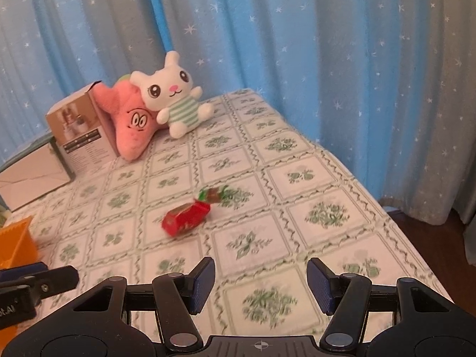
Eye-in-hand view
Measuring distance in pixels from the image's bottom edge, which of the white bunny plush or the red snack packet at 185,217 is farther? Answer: the white bunny plush
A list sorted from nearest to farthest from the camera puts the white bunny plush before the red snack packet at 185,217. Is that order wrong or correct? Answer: wrong
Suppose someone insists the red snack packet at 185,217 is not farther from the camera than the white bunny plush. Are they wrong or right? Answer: right
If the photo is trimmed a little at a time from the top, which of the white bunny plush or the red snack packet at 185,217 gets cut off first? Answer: the white bunny plush
